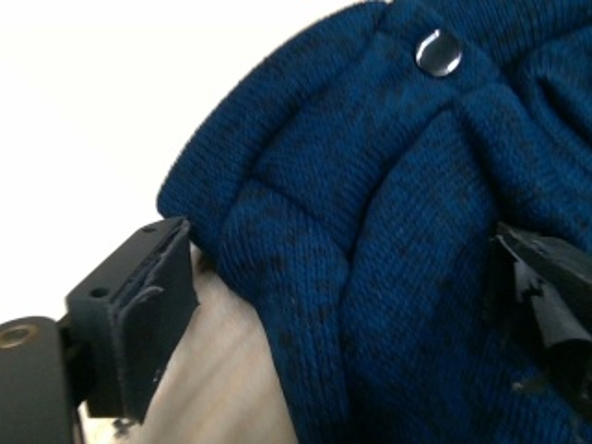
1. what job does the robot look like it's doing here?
handling or folding a garment
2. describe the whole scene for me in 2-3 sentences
A bunched-up piece of dark blue knit fabric with black flecks and a shiny round snap lies on a pale surface. Black gripper parts show at the lower left and right edges. The background at the upper left is bright white and washed out.
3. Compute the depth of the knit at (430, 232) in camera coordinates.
8.8 cm
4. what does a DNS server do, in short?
translates domain names to IP addresses
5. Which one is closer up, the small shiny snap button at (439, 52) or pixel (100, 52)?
the small shiny snap button at (439, 52)
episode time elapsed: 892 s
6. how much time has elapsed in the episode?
892 s
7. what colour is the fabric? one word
Blue
